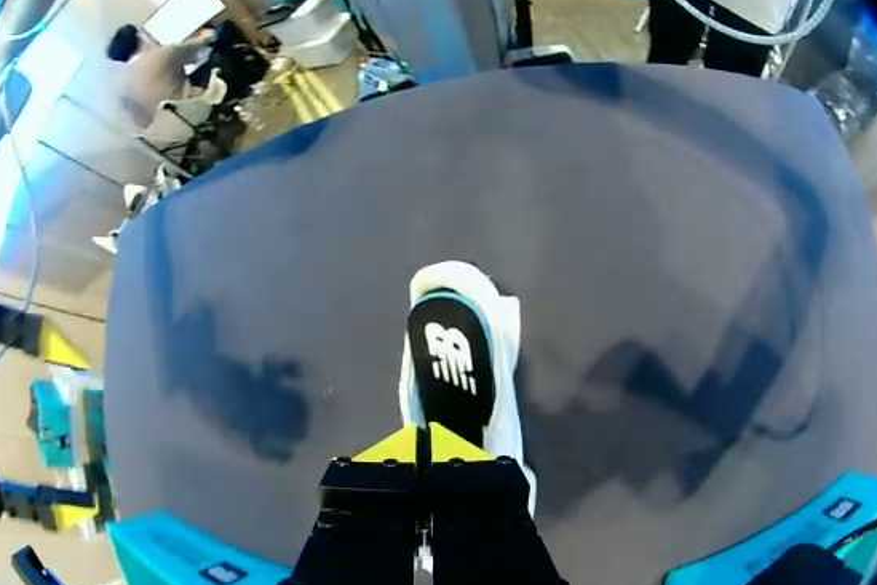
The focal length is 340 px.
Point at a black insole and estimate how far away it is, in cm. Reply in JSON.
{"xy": [448, 336], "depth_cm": 22.8}
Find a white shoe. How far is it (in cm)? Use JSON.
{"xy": [497, 312], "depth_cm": 23.4}
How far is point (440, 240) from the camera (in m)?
0.351
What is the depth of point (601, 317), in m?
0.288
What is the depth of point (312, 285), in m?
0.384
